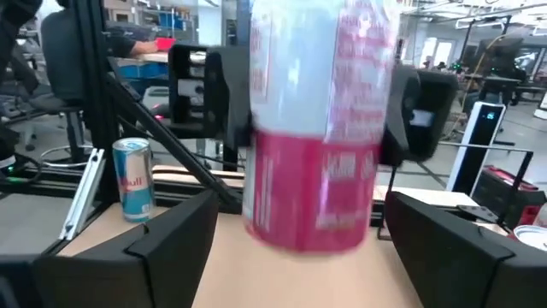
How far into the scene is the surface at column 490, row 56, counting from the camera?
(A) 1.026 metres
(B) 3.890 metres
(C) 7.576 metres
(D) 1.998 metres
B
Let me know the depth of the surface at column 289, row 118.
(A) 0.200 metres
(B) 0.104 metres
(C) 0.385 metres
B
camera to the surface at column 53, row 236 distance pls
(A) 1.983 metres
(B) 0.911 metres
(C) 0.192 metres
(D) 0.418 metres
D
How far away does the surface at column 502, row 67 sit from the point where this was shot?
(A) 3.832 metres
(B) 2.169 metres
(C) 6.769 metres
A
Which object lies further away from the lens, the surface at column 193, row 129 or the surface at column 484, row 276?
(A) the surface at column 484, row 276
(B) the surface at column 193, row 129
B
Taking 0.2 metres as the threshold, is the surface at column 135, row 179 beyond it from the camera?
(A) No
(B) Yes
B
If I drew a straight line from the surface at column 484, row 276 to the surface at column 289, row 118, how long would it be?
(A) 0.114 metres
(B) 0.073 metres
(C) 0.029 metres
(D) 0.046 metres
B
